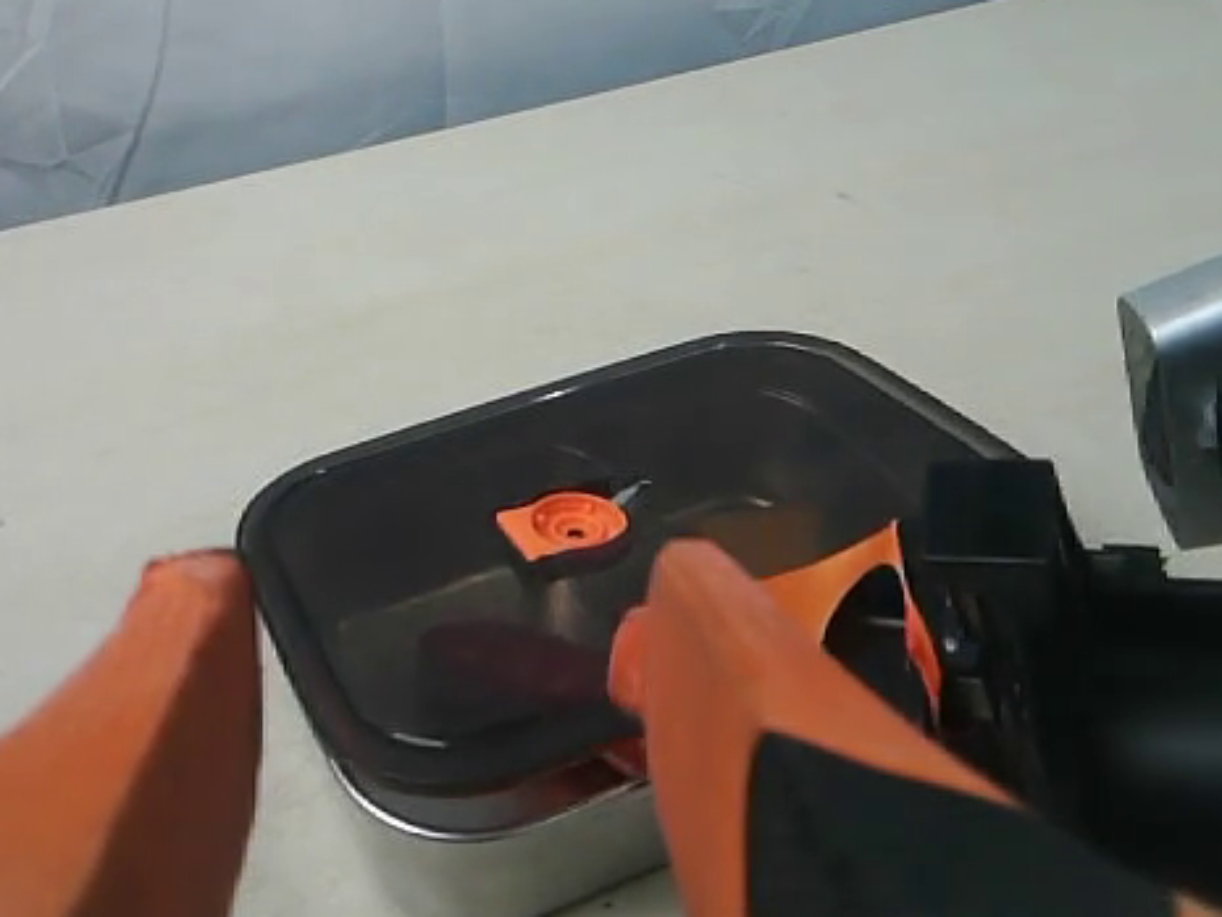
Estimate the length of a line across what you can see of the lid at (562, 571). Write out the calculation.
Real span ≈ 23.7 cm
Edges: (284, 665), (984, 431)
Apparent span = √((984 − 284)² + (665 − 431)²) = 738 px
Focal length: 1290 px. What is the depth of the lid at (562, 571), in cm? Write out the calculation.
Depth = focal length × real span ÷ apparent span = 1290 × 23.7 ÷ 738 = 41.4 cm
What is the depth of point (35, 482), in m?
0.530
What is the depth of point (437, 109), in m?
0.861
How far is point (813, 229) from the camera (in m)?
0.687
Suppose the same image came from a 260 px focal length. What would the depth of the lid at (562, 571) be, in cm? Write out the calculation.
Depth = focal length × real span ÷ apparent span = 260 × 23.7 ÷ 738 = 8.3 cm
